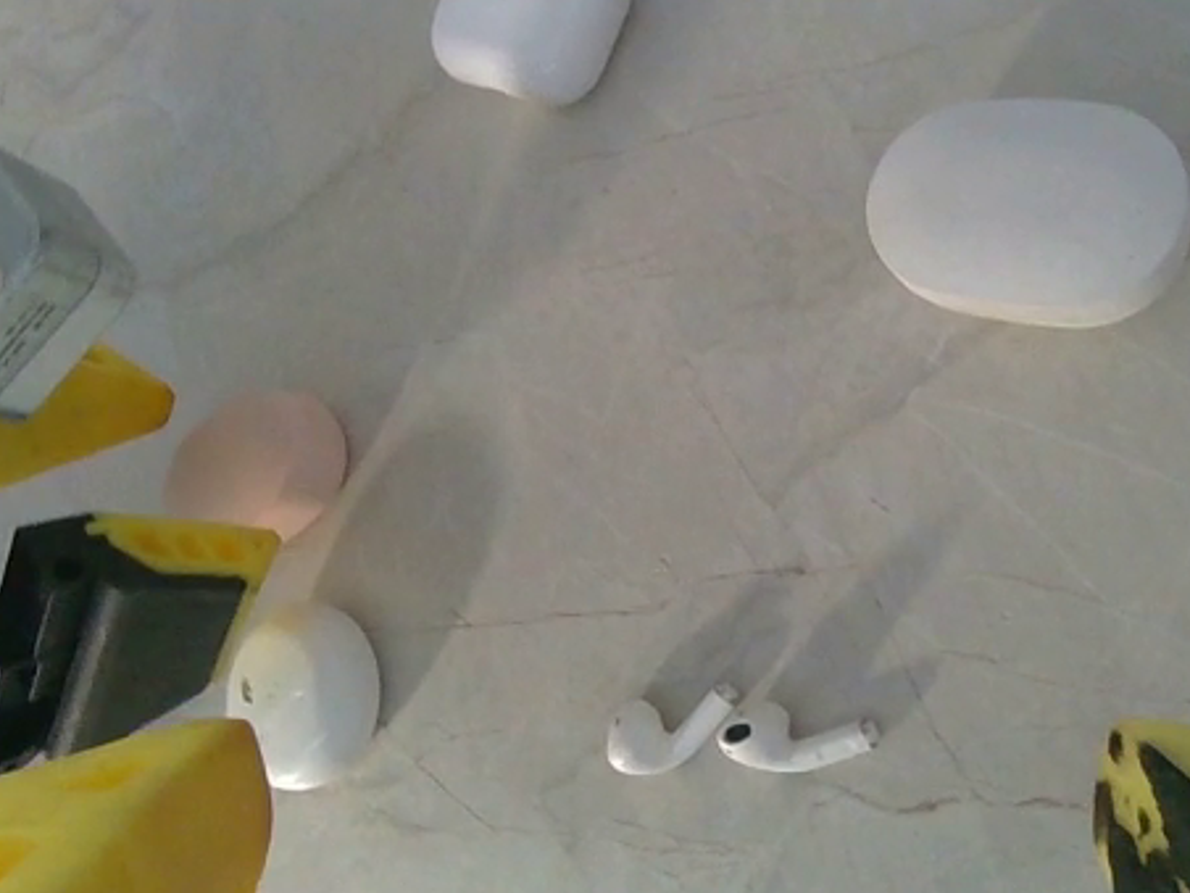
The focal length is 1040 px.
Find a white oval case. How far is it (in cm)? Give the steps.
Location: (1033, 212)
Edges: (1030, 98), (1030, 325)
Size in pixels = 325 - 98 = 227 px
Physical size ≈ 4.3 cm
Distance from the camera = focal length * physical size / size in pixels = 1040 * 4.3 / 227 = 19.7 cm
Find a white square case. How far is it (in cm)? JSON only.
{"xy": [530, 14], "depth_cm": 27.4}
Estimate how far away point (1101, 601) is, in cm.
19.7
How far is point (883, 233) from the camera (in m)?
0.206
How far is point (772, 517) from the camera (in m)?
0.235
